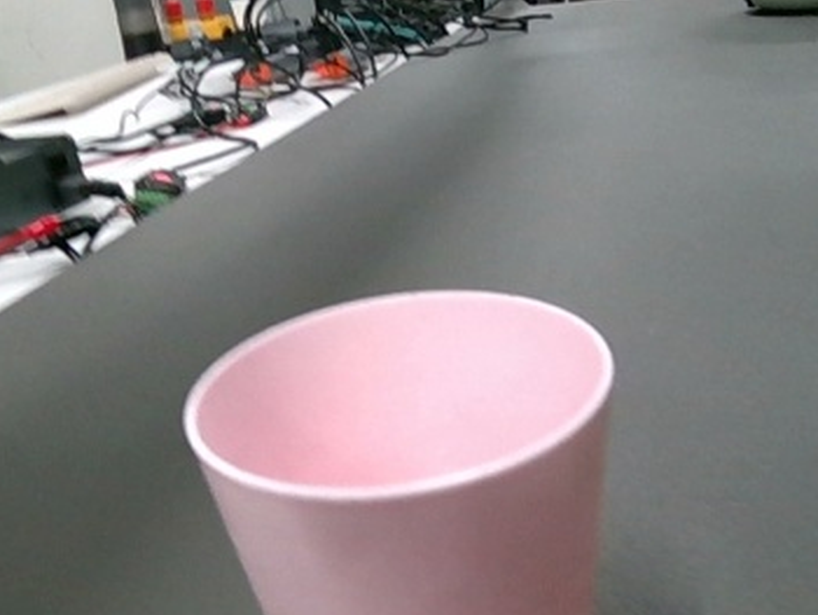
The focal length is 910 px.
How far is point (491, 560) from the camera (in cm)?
13.9
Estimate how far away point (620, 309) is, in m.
0.39
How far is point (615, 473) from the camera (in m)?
0.28
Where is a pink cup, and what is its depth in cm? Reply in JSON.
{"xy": [403, 447], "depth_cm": 20.2}
